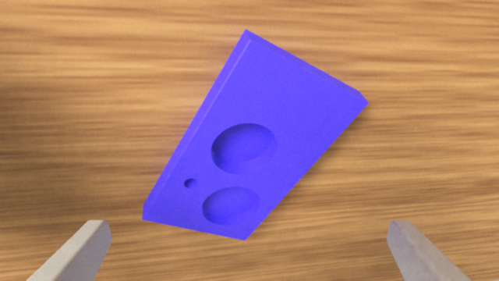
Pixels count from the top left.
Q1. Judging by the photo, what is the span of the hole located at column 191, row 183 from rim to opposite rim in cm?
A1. Around 0.7 centimeters

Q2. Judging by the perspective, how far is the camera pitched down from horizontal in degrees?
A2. Around 49 deg

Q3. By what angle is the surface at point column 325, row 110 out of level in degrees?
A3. Around 0 deg

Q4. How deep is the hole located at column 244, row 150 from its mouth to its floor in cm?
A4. Around 0.9 centimeters

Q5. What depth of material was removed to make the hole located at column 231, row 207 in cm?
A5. Around 0.6 centimeters

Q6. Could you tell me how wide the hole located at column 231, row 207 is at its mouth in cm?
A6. Around 3.1 centimeters

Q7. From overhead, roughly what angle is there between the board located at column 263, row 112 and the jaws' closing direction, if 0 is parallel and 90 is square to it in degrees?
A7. Around 59 deg

